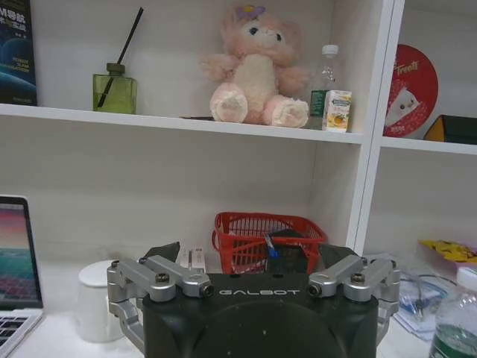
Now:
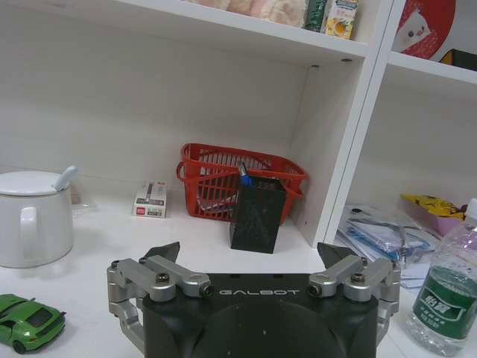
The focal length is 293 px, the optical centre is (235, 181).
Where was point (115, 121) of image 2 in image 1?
[157, 199]
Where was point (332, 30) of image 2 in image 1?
[331, 122]
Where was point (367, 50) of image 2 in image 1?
[362, 138]
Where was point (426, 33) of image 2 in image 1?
[416, 104]
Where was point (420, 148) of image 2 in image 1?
[430, 197]
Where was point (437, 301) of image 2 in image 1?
[444, 357]
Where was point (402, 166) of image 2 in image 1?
[415, 214]
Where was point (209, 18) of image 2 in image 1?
[233, 130]
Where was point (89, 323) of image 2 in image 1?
out of view
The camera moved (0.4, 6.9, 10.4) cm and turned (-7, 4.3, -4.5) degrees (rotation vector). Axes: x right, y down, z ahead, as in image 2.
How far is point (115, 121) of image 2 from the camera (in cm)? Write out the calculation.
Same point in image 1: (157, 199)
Lens distortion: small
With the camera's turn undone = (157, 199) rotated by (7, -4.3, 4.5) degrees = (133, 156)
Parallax in y = 156 - 121 = 35 px
Pixels from centre = 156 - 181 = -25 px
Depth = (focal length * move down - pixels from centre * move ahead) / parallax = (293 * 6.9 - (-25) * 10.4) / 35 = (2021.7 - (-260)) / 35 = 2281.7 / 35 = 65.2 cm
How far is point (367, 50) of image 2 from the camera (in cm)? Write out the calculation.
Same point in image 1: (362, 138)
Lens distortion: small
With the camera's turn undone = (362, 138) rotated by (7, -4.3, 4.5) degrees = (344, 112)
Parallax in y = 112 - 50 = 62 px
Pixels from centre = 112 - 181 = -69 px
Depth = (focal length * move down - pixels from centre * move ahead) / parallax = (293 * 6.9 - (-69) * 10.4) / 62 = (2021.7 - (-717.6)) / 62 = 2739.3 / 62 = 44.2 cm
